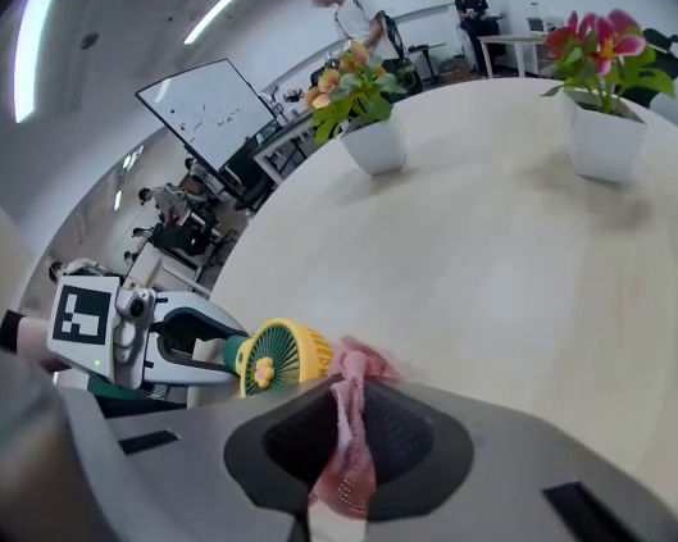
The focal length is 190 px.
Q1. What's the distance from my viewpoint to the spot at pixel (x=300, y=210)?
A1. That's 32.6 cm.

Q2. More than 36 cm between the camera and the spot at pixel (x=450, y=132)?
A2. No

Q3. is the spot at pixel (x=496, y=319) nearer to camera compared to the spot at pixel (x=232, y=187)
A3. Yes

Q4. please estimate depth for the spot at pixel (x=356, y=354)
A4. I'd say 11.5 cm.

Q5. Do you think the spot at pixel (x=259, y=283) or the spot at pixel (x=258, y=153) is closer to the camera?
A5. The spot at pixel (x=259, y=283) is closest.

Q6. how far is the spot at pixel (x=300, y=210) from the spot at pixel (x=232, y=187) in real life
A6. I'd say 157.5 cm.

